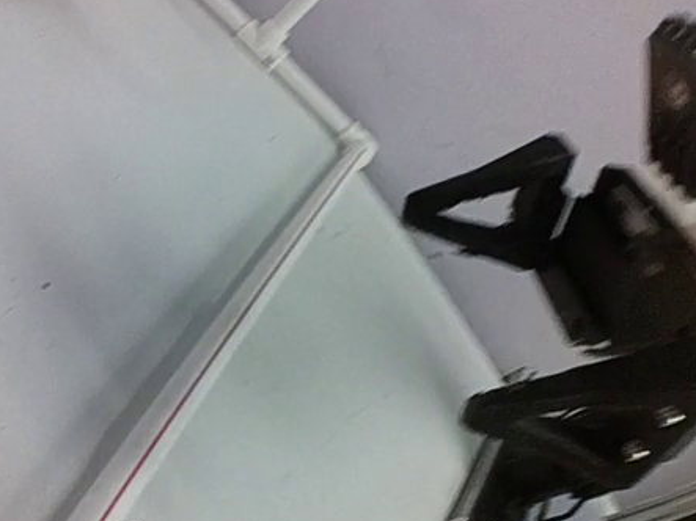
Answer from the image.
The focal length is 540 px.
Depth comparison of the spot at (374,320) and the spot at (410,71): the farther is the spot at (410,71).
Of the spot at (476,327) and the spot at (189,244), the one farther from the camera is the spot at (476,327).
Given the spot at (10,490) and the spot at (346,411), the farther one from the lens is the spot at (346,411).
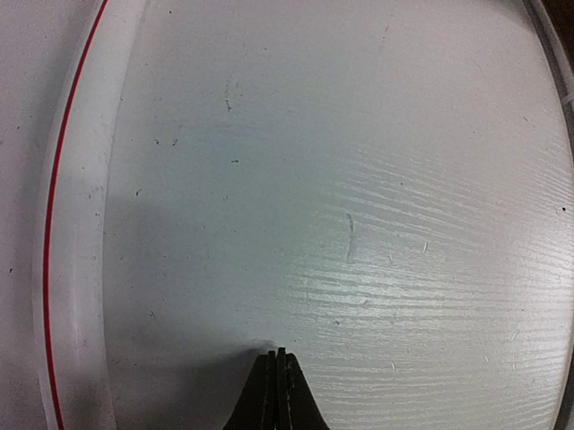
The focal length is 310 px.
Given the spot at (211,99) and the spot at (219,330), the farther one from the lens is the spot at (211,99).
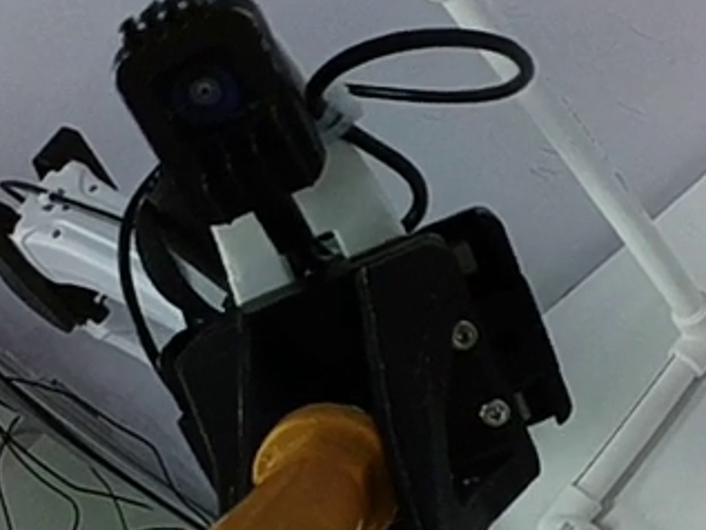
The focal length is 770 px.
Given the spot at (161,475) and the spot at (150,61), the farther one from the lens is the spot at (161,475).
